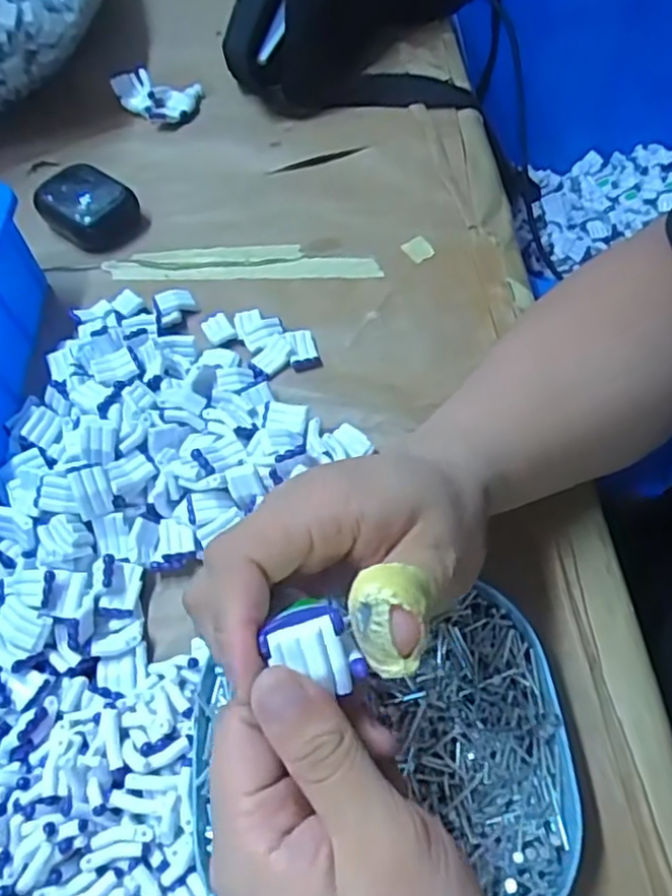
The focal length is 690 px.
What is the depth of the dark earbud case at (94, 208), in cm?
49.0
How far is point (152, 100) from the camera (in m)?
0.55
